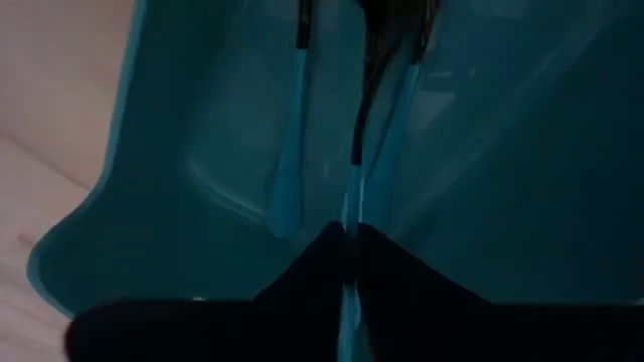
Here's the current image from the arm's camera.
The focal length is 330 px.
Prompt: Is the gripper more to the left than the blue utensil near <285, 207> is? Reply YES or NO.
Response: NO

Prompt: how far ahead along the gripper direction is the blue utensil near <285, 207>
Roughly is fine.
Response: about 6 cm

